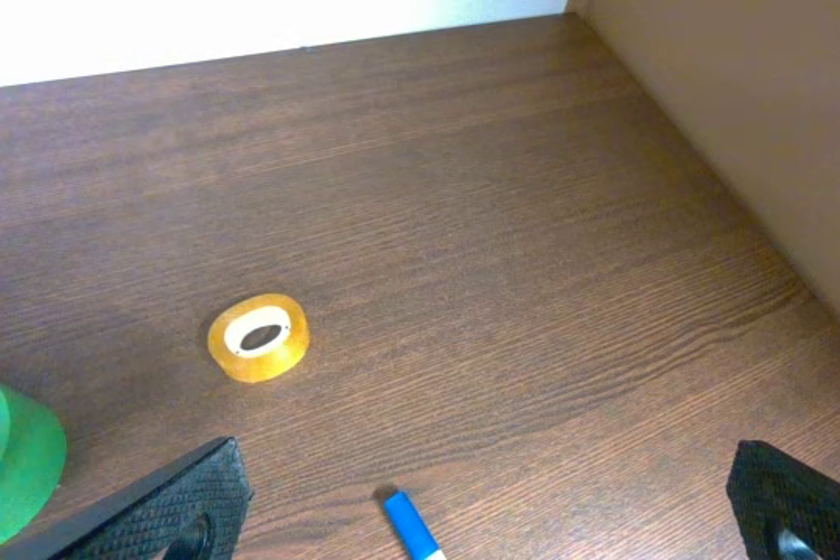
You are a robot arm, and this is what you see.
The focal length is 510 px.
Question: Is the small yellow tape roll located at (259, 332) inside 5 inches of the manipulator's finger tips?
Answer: nope

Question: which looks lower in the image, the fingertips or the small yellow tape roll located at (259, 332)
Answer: In the image, the fingertips appear lower than the small yellow tape roll located at (259, 332).

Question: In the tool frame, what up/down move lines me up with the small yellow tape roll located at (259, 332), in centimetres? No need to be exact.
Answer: It's 10 centimetres down.

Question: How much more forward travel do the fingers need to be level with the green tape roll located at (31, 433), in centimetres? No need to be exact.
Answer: The green tape roll located at (31, 433): 13 centimetres.

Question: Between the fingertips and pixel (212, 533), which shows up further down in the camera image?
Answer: Pixel (212, 533) is further down in the camera image.

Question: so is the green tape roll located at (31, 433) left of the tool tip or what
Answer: yep

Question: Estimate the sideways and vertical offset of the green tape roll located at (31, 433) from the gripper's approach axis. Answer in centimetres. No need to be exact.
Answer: Shift 24 centimetres left and 11 centimetres down.

